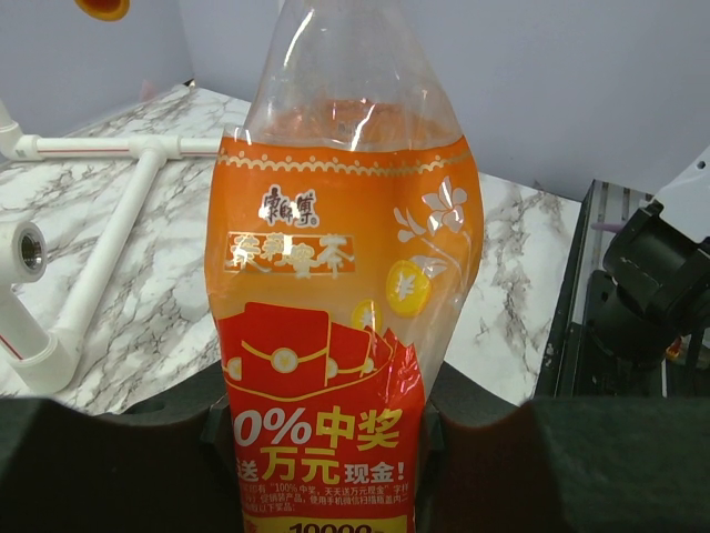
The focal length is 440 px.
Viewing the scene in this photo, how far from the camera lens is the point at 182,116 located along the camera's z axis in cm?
72.0

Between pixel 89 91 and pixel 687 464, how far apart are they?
2.720ft

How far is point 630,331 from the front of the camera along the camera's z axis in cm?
37.6

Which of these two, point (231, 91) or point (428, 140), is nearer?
point (428, 140)

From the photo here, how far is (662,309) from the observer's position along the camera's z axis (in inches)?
12.61

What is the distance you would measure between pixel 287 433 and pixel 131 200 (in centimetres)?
51.2

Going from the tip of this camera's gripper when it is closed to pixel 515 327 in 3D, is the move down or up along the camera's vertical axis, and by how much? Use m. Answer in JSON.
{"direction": "down", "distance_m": 0.036}

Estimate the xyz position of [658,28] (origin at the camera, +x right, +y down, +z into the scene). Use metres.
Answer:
(0.345, -0.280, 0.495)

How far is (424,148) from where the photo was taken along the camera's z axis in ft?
0.277

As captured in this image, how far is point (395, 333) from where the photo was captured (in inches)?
2.90

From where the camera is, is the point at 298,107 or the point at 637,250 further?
the point at 637,250

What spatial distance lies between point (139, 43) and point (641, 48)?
29.13 inches

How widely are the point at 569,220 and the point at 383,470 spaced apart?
0.578 meters

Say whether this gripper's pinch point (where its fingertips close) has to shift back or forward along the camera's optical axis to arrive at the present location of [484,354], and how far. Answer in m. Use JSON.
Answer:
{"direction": "forward", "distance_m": 0.260}

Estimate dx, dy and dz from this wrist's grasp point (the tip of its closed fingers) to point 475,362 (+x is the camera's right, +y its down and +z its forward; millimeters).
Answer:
(115, 65, 253)

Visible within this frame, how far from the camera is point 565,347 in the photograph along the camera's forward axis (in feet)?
1.378

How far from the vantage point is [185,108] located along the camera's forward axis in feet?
2.434

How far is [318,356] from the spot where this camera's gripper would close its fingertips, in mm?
77

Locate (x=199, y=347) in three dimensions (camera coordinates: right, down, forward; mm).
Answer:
(-145, 68, 393)

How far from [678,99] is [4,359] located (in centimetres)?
77.0

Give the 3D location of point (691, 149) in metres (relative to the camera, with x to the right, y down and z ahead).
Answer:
(0.429, -0.158, 0.554)

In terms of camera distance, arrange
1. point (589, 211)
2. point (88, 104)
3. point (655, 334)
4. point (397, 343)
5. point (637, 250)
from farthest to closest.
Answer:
point (88, 104) > point (589, 211) > point (655, 334) > point (637, 250) > point (397, 343)

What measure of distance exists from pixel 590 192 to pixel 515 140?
0.435 ft

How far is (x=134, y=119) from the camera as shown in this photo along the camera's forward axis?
0.701 metres

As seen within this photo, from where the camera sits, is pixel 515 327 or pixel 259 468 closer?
pixel 259 468

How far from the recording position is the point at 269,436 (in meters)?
0.075

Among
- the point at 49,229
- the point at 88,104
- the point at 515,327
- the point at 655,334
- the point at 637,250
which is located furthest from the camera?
the point at 88,104
